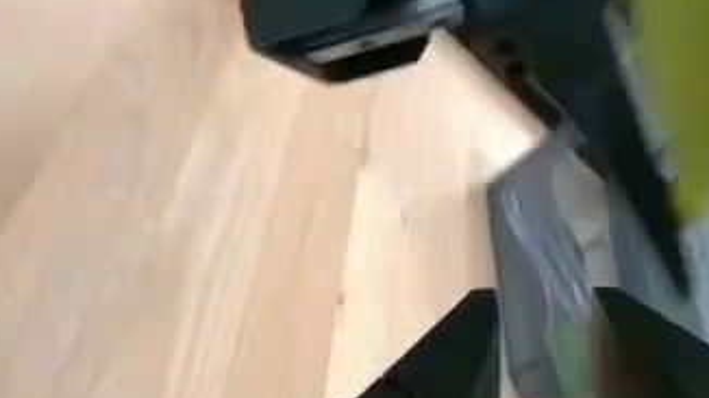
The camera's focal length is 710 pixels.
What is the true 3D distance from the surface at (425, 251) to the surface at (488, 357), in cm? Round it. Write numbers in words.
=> Thirty-four centimetres
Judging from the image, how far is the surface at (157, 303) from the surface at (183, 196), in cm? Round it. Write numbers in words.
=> Five centimetres
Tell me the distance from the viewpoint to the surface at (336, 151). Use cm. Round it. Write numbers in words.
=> Forty centimetres
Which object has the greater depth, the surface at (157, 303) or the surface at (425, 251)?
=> The surface at (425, 251)
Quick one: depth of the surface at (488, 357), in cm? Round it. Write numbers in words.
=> Eight centimetres
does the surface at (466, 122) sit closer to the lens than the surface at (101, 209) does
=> No
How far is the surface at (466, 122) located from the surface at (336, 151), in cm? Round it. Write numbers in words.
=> Sixteen centimetres
